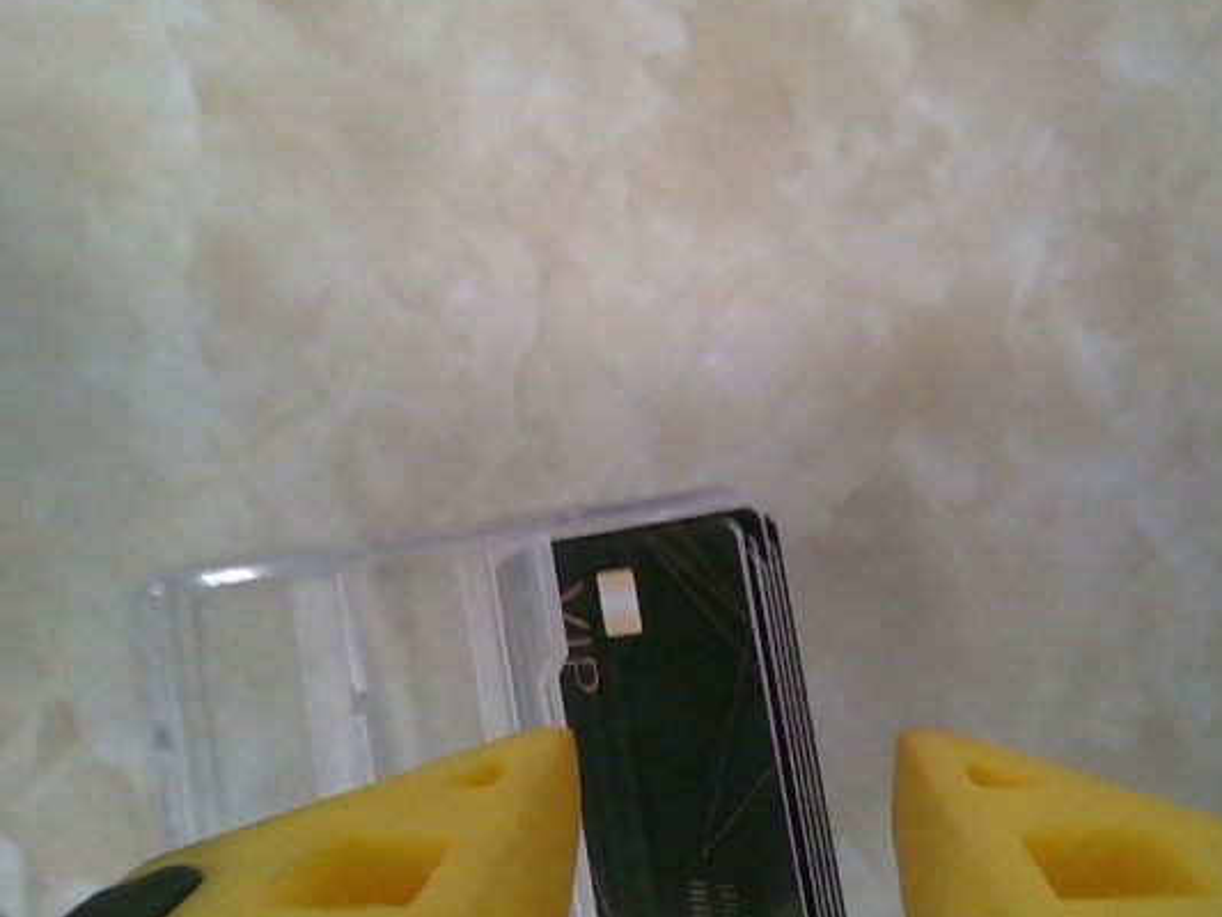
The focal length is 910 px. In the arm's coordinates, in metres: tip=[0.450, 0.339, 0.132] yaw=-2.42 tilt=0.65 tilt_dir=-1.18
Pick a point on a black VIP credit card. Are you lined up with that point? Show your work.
Black VIP credit card: at (711, 856)
Where the gripper would land, going straight down: (654, 705)
Error right in the picture ≈ 0.009 m
Error up in the picture ≈ -0.024 m
Picture right, in the arm's axes = (cos(yaw), sin(yaw)) = (cos(-2.42), sin(-2.42)) = (-0.751, -0.661)
Picture up, in the arm's axes = (-sin(yaw), cos(yaw)) = (0.661, -0.751)
Move = error right × picture right + error up × picture up = 0.009 × (-0.751, -0.661) + (-0.024) × (0.661, -0.751) = (-0.023, 0.012) m
Goal = tip + move = (0.450, 0.339) + (-0.023, 0.012) = (0.427, 0.351) m
Distance to move = √((-0.023)² + 0.012²) = 0.026 m
Lined up (within 0.02 m)? 0.026 ≥ 0.02, so no
